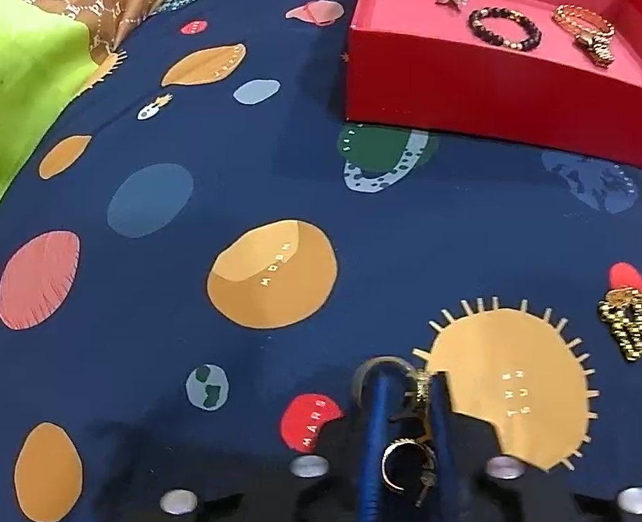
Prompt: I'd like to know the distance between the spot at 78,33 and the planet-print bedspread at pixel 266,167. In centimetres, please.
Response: 19.8 centimetres.

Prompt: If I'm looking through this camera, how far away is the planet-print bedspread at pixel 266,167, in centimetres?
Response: 18.3 centimetres.

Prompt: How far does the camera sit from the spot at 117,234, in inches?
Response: 6.6 inches.

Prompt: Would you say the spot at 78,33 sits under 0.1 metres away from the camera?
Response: No.

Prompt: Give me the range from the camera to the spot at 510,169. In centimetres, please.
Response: 17.9 centimetres.

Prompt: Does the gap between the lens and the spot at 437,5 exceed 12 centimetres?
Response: Yes.

